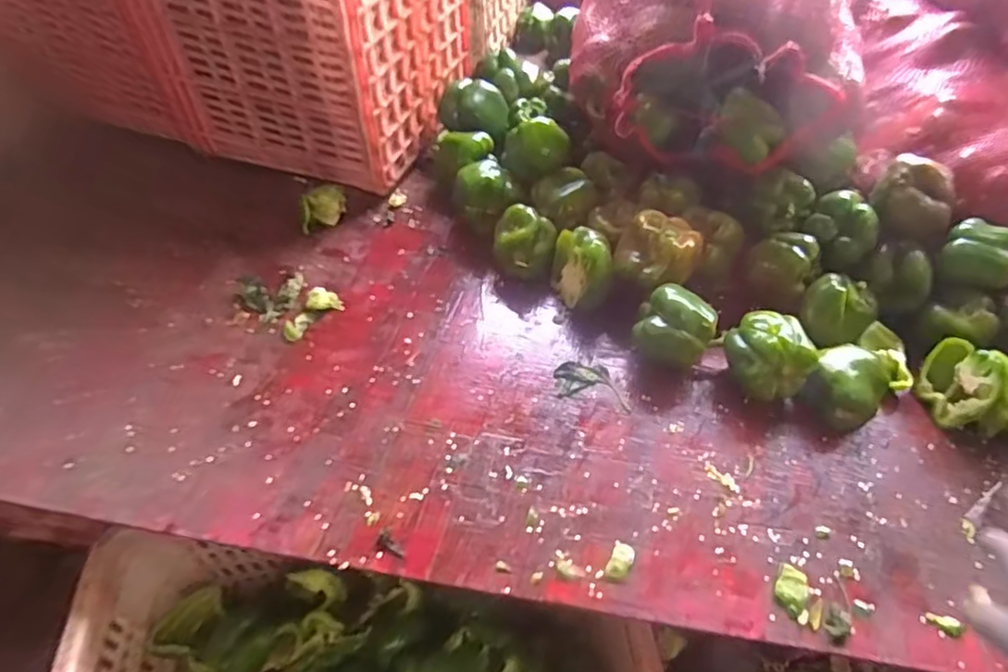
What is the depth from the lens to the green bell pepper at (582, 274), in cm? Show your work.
Opposite edges: (582, 225), (582, 312)
True span parallel to the image plane ≈ 10.4 cm
Span in the image = 312 − 225 = 87 px
Focal length ≈ 630 px
Distance from the camera = focal length × true span / span in the image = 630 × 10.4 / 87 = 75.3 cm
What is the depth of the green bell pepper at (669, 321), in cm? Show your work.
Opposite edges: (696, 294), (649, 362)
True span parallel to the image plane ≈ 8.9 cm
Span in the image = √((696 − 649)² + (362 − 294)²) = 83 px
Distance from the camera = focal length × true span / span in the image = 630 × 8.9 / 83 = 67.6 cm
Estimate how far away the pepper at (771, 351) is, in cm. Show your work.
Opposite edges: (724, 356), (818, 356)
True span parallel to the image plane ≈ 9.9 cm
Span in the image = 818 − 724 = 94 px
Distance from the camera = focal length × true span / span in the image = 630 × 9.9 / 94 = 66.4 cm
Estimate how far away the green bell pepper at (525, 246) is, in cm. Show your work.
Opposite edges: (523, 204), (524, 281)
True span parallel to the image plane ≈ 9.4 cm
Span in the image = √((524 − 523)² + (281 − 204)²) = 77 px
Distance from the camera = focal length × true span / span in the image = 630 × 9.4 / 77 = 76.9 cm
